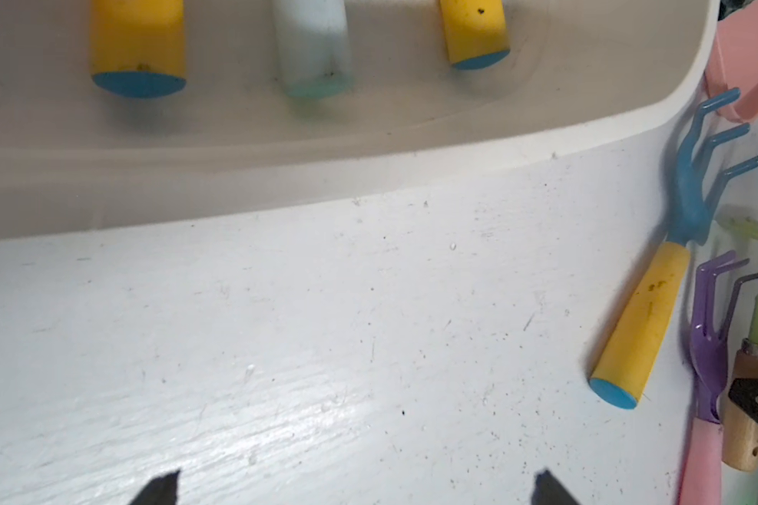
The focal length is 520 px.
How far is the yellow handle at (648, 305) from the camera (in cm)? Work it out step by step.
True span ~ 10.2 cm
Endpoints: (609, 402), (674, 243)
Span in the image = sqrt((674 - 609)**2 + (402 - 243)**2) = 172 px
Depth = focal length * true span / span in the image = 520 * 10.2 / 172 = 30.8 cm
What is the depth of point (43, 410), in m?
0.152
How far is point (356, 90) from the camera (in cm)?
20.1
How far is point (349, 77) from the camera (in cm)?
17.3
